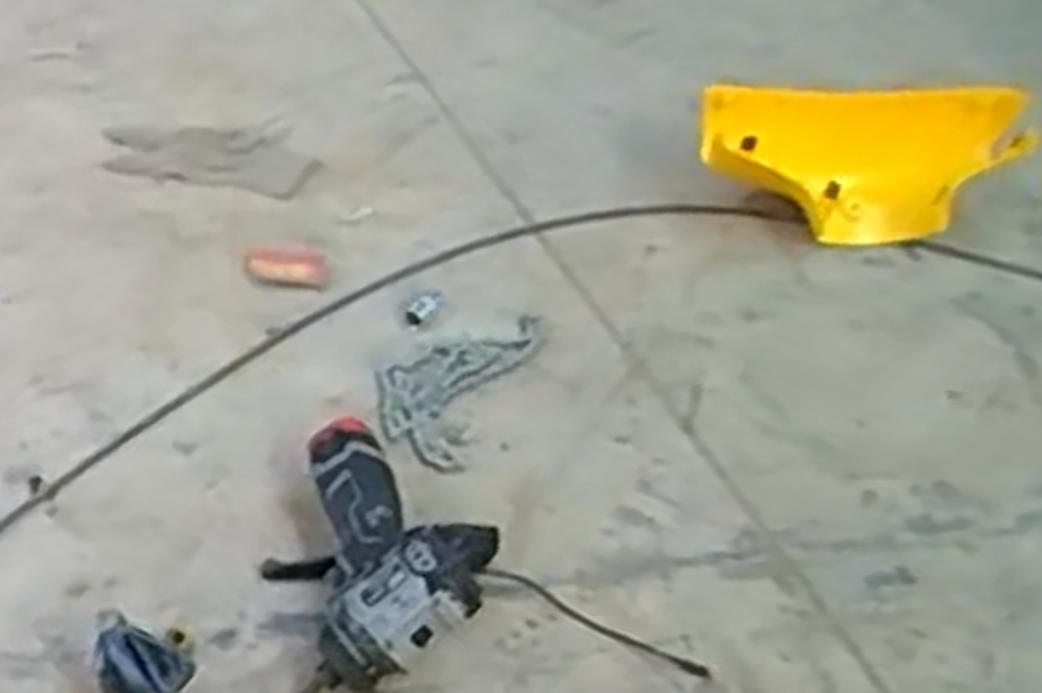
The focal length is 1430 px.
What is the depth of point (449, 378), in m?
1.158
